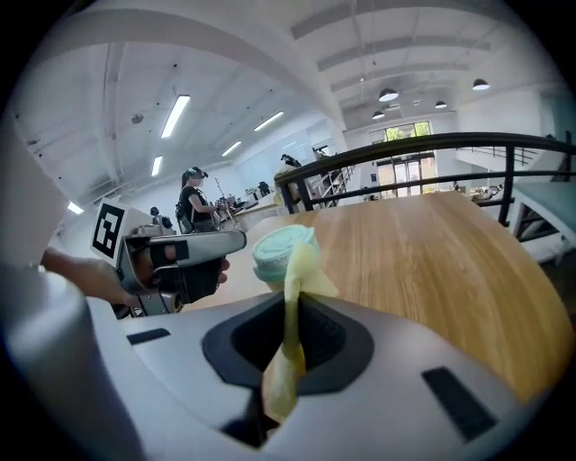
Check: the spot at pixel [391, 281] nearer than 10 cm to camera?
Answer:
nope
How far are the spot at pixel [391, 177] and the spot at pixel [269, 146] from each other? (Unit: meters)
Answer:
It comes to 6.002 m.
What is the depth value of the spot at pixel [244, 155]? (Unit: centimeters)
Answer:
I'd estimate 562.7 cm.
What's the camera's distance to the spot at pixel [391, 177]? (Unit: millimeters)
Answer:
I'd say 5657 mm.
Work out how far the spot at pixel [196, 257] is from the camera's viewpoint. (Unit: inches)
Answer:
Its depth is about 4.7 in.
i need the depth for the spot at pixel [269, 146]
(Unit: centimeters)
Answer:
The spot at pixel [269, 146] sits about 517.3 cm away.
